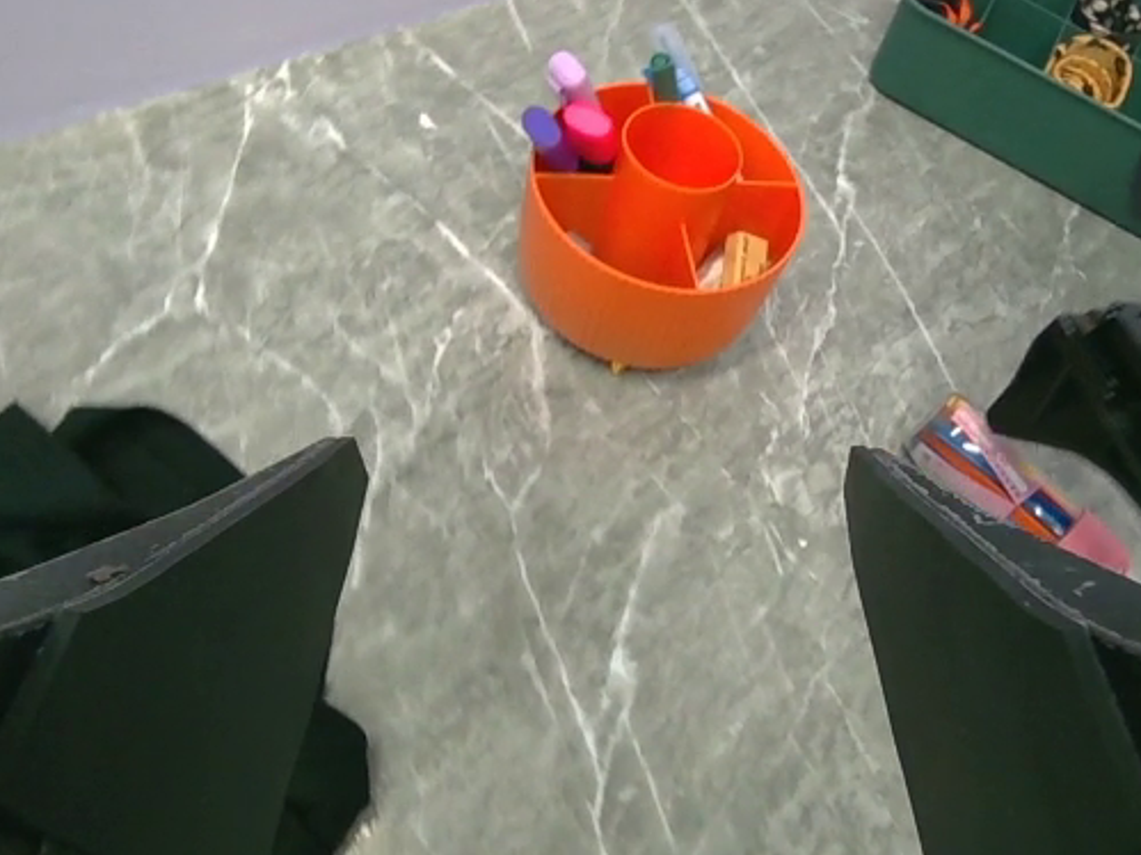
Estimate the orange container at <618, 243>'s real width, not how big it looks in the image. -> 12.0 cm
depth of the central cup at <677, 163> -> 48.8 cm
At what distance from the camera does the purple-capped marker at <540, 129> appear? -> 43.5 cm
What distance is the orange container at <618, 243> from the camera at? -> 48.0 cm
